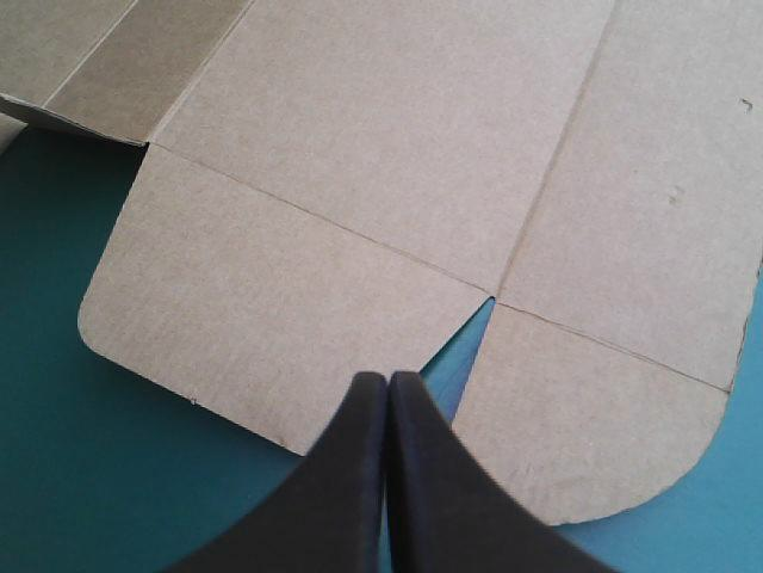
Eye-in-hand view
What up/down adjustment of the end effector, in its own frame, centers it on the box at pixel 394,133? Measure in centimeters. The up/down offset of the box at pixel 394,133 from the tool axis, in the gripper's frame, is 2.8 cm up.
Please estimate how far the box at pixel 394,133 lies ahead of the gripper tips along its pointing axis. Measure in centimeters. The fingertips would draw level with the box at pixel 394,133 after a forward move of 19.7 cm.
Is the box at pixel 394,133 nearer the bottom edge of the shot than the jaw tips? No.
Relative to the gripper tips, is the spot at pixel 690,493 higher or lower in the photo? In the photo, the spot at pixel 690,493 appears lower than the gripper tips.
